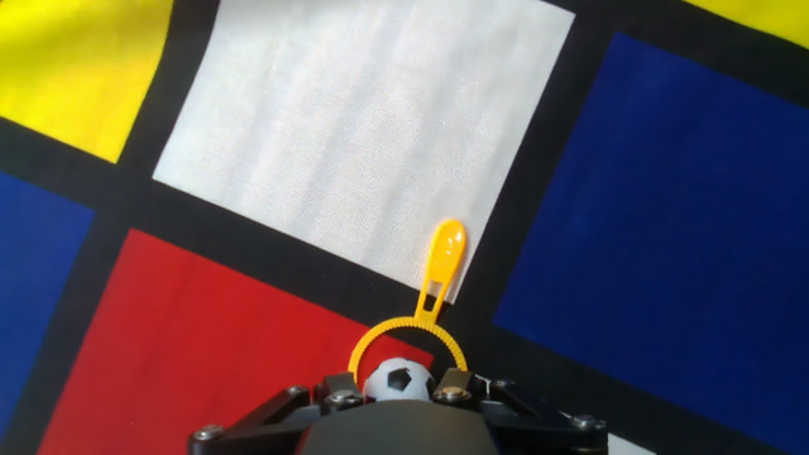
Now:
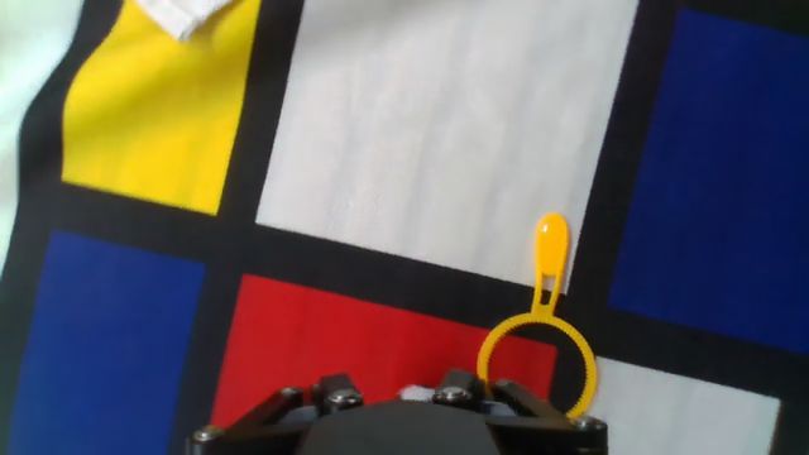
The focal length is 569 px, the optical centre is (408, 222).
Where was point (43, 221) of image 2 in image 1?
out of view
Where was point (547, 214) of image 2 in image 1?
[448, 219]
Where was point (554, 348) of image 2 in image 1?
[430, 355]
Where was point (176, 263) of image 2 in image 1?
[67, 207]
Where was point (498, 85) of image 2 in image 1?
[419, 79]
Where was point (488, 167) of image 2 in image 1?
[396, 161]
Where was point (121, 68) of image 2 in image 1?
[50, 5]
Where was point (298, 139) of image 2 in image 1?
[210, 102]
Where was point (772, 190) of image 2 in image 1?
[684, 231]
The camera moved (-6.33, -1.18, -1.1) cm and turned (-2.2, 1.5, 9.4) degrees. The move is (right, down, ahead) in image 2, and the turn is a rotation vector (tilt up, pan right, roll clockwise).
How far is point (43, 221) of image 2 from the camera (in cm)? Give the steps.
In image 1: out of view, so can't triangulate
Estimated depth ≈ 31.4 cm
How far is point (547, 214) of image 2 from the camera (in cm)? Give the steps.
In image 1: (448, 219)
Lens distortion: small
Without the rotation = (448, 219) rotated by (2.2, -1.5, -9.4) degrees = (430, 192)
Disparity in x = 430 - 547 = -117 px
Pixels from centre = 430 - 408 = 22 px
Depth = (focal length · move right - pixels from centre · move ahead) / disparity = (569 · (-6.33) - 22 · (-1.1)) / (-117) = (-3601.77 - (-24.2)) / (-117) = -3577.57 / (-117) = 30.6 cm
